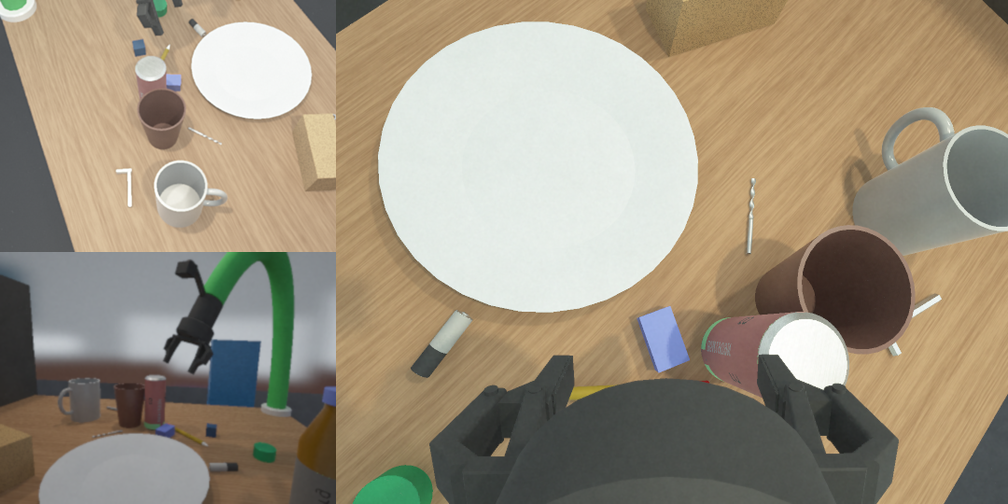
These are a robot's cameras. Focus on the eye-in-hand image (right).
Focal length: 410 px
* **closer: the can at (779, 335) or the surface at (929, 63):** can at (779, 335)
* **the cup at (846, 286) distance from the battery at (441, 344) (centimetres):** 31.1
* **d_depth(the surface at (994, 59), the cylinder at (398, 487)) (centimetres):** 18.9
* **camera depth of the mug at (926, 194) (centimetres):** 30.3
